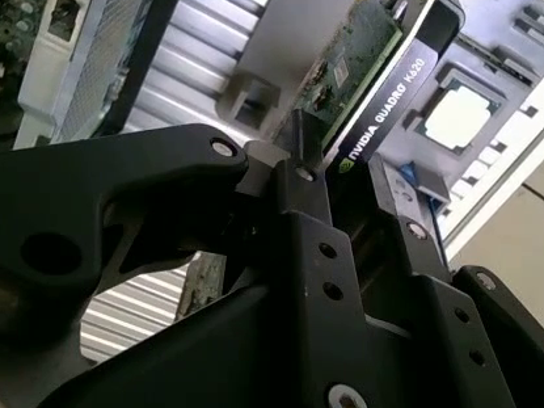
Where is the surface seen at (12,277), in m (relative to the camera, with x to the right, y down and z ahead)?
(-0.030, 0.009, 0.064)

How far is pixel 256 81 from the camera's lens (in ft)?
1.320

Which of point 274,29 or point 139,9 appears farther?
point 274,29

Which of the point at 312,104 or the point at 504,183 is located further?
the point at 504,183

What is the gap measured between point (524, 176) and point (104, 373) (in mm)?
461

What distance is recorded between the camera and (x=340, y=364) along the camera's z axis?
0.225 ft

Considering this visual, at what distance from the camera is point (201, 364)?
70 mm

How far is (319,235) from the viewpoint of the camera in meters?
0.093

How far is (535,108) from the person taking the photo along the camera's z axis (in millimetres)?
411

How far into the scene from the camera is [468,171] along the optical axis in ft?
1.474

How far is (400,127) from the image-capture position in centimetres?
42.2

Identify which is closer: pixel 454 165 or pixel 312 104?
pixel 312 104

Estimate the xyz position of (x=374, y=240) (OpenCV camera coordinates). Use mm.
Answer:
(24, 9, 121)

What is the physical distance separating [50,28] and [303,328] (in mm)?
212

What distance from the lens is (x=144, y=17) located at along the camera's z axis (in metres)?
0.372

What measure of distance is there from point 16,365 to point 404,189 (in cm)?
9.6

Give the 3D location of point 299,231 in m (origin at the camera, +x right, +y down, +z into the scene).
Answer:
(0.005, 0.005, 0.092)

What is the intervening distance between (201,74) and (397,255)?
0.340m

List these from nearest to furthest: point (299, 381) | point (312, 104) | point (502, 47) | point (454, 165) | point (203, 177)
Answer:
point (299, 381)
point (203, 177)
point (312, 104)
point (502, 47)
point (454, 165)

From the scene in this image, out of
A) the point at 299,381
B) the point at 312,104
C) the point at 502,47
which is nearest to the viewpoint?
the point at 299,381

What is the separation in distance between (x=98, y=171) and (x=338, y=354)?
1.85 inches

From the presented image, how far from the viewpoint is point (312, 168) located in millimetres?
120
